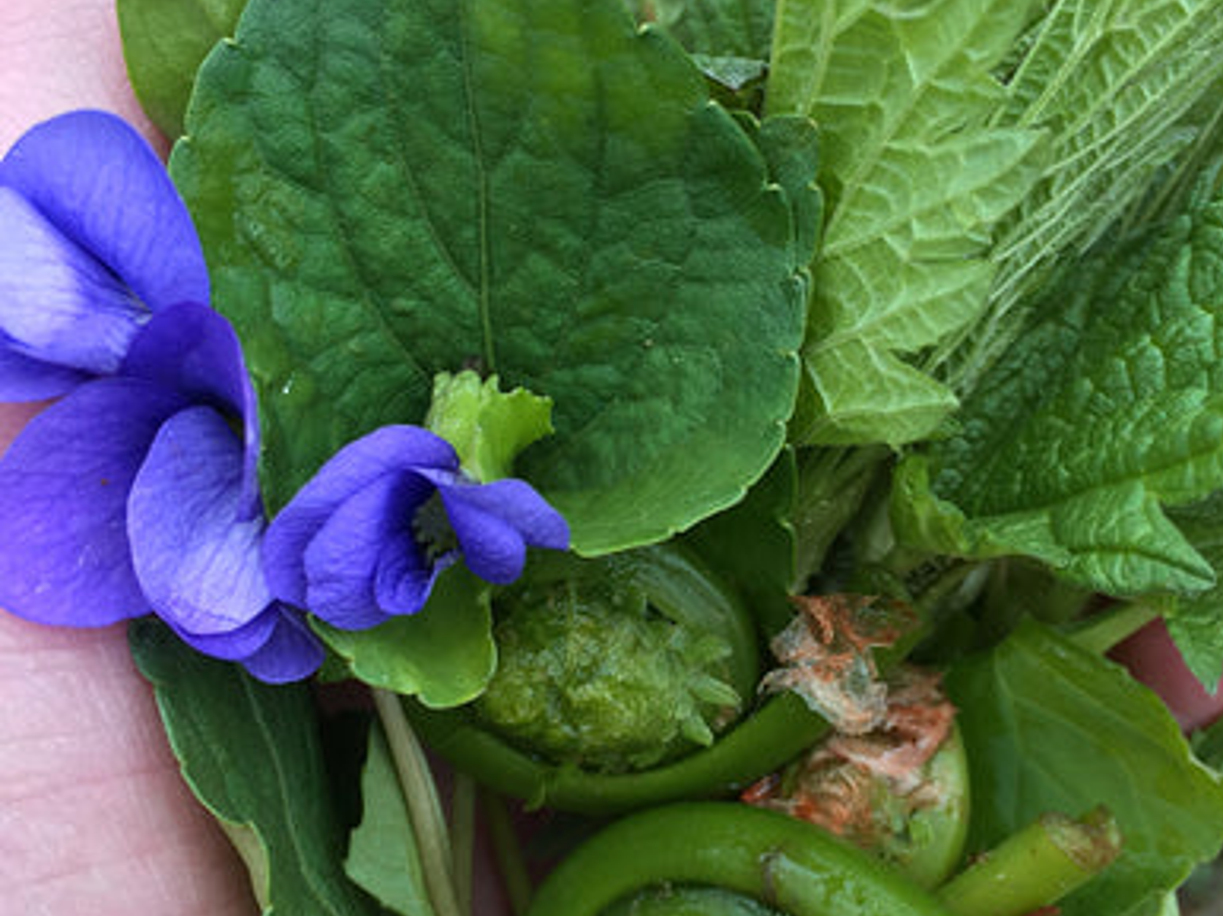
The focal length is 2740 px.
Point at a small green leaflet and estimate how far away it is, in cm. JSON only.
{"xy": [888, 49], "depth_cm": 18.1}
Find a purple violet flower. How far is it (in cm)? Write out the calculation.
Position in the image: (400, 527)
Endpoints: (264, 553), (546, 502)
Size in pixels = √((546 − 264)² + (553 − 502)²) = 287 px
Physical size ≈ 1.9 cm
Distance from the camera = focal length × physical size / size in pixels = 2740 × 1.9 / 287 = 18.1 cm
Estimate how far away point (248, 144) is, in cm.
18.6
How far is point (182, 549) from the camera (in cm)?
18.2
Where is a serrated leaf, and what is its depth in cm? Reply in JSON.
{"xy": [492, 204], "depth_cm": 19.1}
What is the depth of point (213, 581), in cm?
18.2
